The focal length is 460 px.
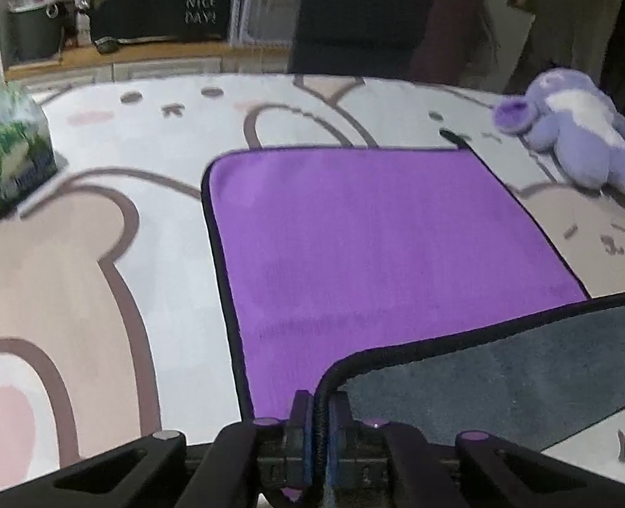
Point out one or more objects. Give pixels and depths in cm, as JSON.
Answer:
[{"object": "purple towel", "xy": [385, 242], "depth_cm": 33.1}, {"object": "table", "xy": [50, 278], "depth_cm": 26.3}]

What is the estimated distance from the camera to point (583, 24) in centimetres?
233.3

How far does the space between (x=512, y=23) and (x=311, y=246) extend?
2403 millimetres

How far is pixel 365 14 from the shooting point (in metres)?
1.070

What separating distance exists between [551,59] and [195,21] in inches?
93.98

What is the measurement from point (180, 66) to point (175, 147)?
1.673 m

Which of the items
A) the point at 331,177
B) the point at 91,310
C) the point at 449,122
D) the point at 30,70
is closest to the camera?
the point at 91,310

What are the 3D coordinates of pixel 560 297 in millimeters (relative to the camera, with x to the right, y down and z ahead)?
(200, 32, 328)

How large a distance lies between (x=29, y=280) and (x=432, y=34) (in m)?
1.952

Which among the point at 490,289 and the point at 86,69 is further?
the point at 86,69

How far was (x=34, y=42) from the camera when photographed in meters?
1.547

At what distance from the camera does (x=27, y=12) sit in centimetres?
143.8

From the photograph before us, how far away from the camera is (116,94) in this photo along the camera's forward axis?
1.452ft

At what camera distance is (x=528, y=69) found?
262.4 centimetres

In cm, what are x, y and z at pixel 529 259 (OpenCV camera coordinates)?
(18.1, 0.2, 35.2)

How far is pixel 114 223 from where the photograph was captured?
308 millimetres

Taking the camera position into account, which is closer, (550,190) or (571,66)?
(550,190)

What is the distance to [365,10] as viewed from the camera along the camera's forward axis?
1061 mm
